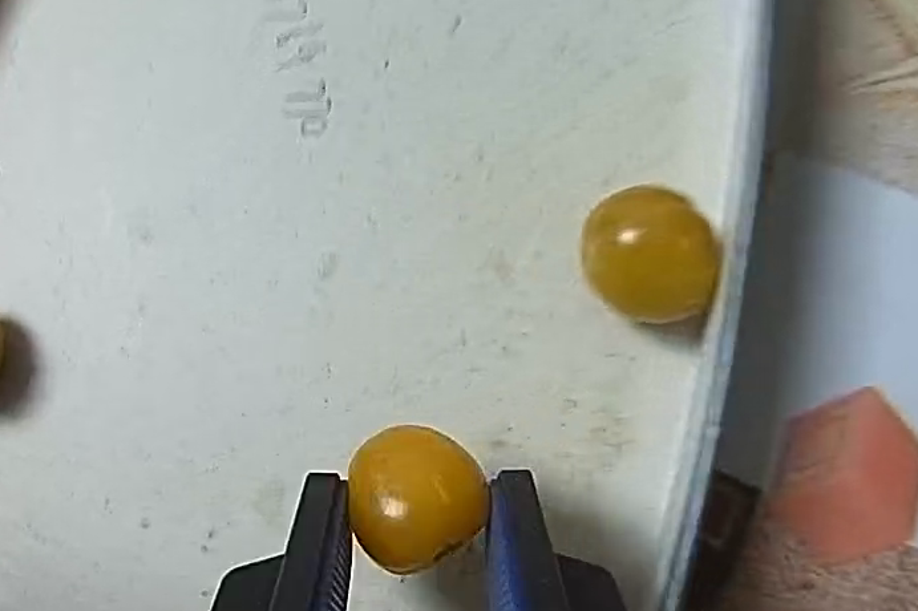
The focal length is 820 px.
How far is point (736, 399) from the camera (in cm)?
13.8
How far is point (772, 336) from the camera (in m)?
0.14
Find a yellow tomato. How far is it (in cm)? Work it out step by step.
Pixel: (417, 498)
Endpoints: (378, 433), (448, 555)
Span in pixels = sqrt((448 - 378)^2 + (555 - 433)^2) = 141 px
Physical span ≈ 2.1 cm
Distance = focal length * physical span / span in pixels = 820 * 2.1 / 141 = 12.2 cm
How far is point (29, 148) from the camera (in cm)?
18.5
